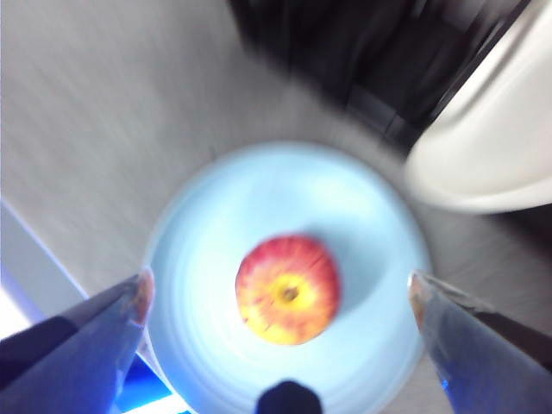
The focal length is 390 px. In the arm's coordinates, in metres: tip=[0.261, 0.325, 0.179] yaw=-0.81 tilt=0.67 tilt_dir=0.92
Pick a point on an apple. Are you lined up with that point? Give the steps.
Apple: at (288, 289)
Where the gripper would land if it went straight down: (306, 302)
Offset right in the picture ≈ -0.007 m
Offset up in the picture ≈ 0.005 m
Picture right, in the arm's axes = (cos(yaw), sin(yaw)) = (cos(-0.81), sin(-0.81)) = (0.689, -0.724)
Picture up, in the arm's axes = (-sin(yaw), cos(yaw)) = (0.724, 0.689)
Move = offset right × picture right + offset up × picture up = -0.007 × (0.689, -0.724) + 0.005 × (0.724, 0.689) = (-0.001, 0.009) m
Goal = tip + move = (0.261, 0.325) + (-0.001, 0.009) = (0.260, 0.334) m
Distance to move = √((-0.001)² + 0.009²) = 0.009 m
Lined up (within 0.02 m)? 0.009 < 0.02, so yes
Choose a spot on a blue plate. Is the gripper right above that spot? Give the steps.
Blue plate: at (267, 190)
Where the gripper would land if it went straight down: (306, 302)
Offset right in the picture ≈ -0.029 m
Offset up in the picture ≈ 0.084 m
Picture right, in the arm's axes = (cos(yaw), sin(yaw)) = (cos(-0.81), sin(-0.81)) = (0.689, -0.724)
Picture up, in the arm's axes = (-sin(yaw), cos(yaw)) = (0.724, 0.689)
Move = offset right × picture right + offset up × picture up = -0.029 × (0.689, -0.724) + 0.084 × (0.724, 0.689) = (0.041, 0.079) m
Goal = tip + move = (0.261, 0.325) + (0.041, 0.079) = (0.302, 0.404) m
Distance to move = √(0.041² + 0.079²) = 0.089 m
Lined up (within 0.02 m)? 0.089 ≥ 0.02, so no
